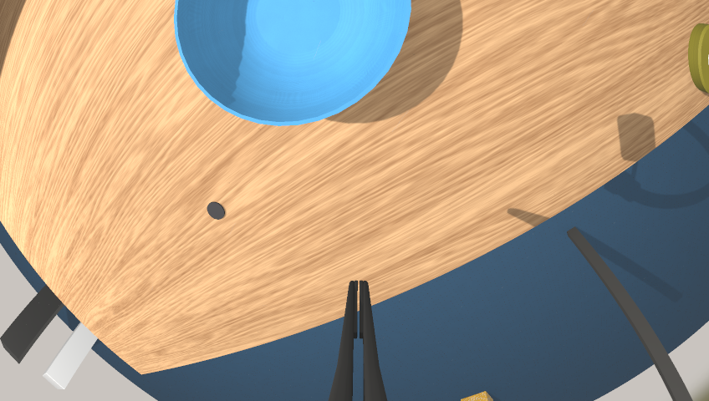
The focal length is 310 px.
- what is distance between the bowl at <288, 53> and the coin at <216, 210>
A) 18.4 centimetres
B) 35.0 centimetres
- A
- What is the direct line distance between pixel <410, 397> and pixel <134, 338>?
A) 124.9 centimetres
B) 228.3 centimetres
- B
- Depth estimate for pixel <129, 94>, please.
A) 25.4 centimetres
B) 55.0 centimetres
- A
- For my depth test, please say which of the coin at <216, 210> and pixel <472, 138> is the farther object.
A) the coin at <216, 210>
B) pixel <472, 138>
- A
- distance from pixel <453, 178> to pixel <472, 138>?
A) 4.3 centimetres
B) 8.1 centimetres
- A
- Need depth of the bowl at <288, 53> from the camera.
A) 63.5 centimetres
B) 38.2 centimetres
C) 23.0 centimetres
D) 13.9 centimetres
- C
- I need to know which of pixel <93, 69> and pixel <650, 78> is farther from the camera.
A) pixel <93, 69>
B) pixel <650, 78>
- A
- How far into the scene is pixel <410, 397>, counting from the camera?
A) 120.1 centimetres
B) 68.2 centimetres
C) 211.4 centimetres
D) 372.3 centimetres
- C
